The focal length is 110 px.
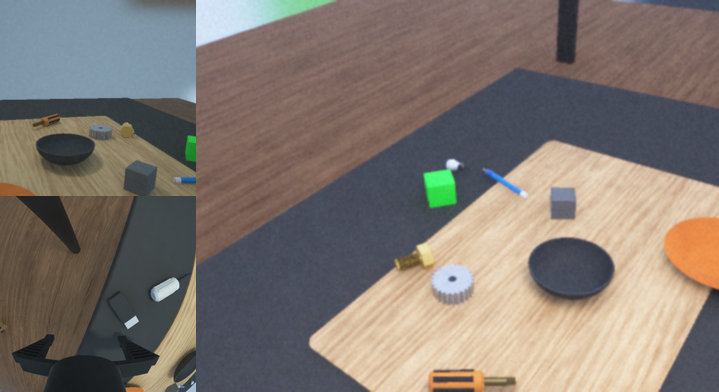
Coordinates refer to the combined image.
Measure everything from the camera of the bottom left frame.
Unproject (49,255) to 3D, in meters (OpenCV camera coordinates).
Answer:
(-0.462, -0.382, 0.932)

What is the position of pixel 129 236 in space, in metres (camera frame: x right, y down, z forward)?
(0.040, -0.072, 0.119)

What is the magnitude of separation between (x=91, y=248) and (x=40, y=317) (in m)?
0.910

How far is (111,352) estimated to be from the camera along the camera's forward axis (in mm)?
152

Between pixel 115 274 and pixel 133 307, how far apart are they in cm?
5.1

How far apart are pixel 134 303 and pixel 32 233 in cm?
121.7

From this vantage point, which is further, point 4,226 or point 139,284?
point 4,226

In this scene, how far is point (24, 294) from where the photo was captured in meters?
0.982

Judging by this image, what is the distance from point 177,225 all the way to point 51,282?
3.447ft

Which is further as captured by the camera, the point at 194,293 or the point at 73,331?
the point at 73,331

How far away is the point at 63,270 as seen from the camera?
0.975m

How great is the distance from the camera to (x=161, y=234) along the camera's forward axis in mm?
121

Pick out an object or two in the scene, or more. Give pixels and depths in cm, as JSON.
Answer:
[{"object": "bowl", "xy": [185, 362], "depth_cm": 14.8}, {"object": "screwdriver", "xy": [166, 288], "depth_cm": 11.7}, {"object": "cube", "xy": [169, 388], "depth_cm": 20.2}, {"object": "plug", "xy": [123, 309], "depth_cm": 12.5}]

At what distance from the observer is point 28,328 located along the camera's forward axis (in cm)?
106.8

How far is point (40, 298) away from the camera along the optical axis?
39.68 inches

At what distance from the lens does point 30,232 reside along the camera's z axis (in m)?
0.850

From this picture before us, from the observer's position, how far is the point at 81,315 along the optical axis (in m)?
1.082
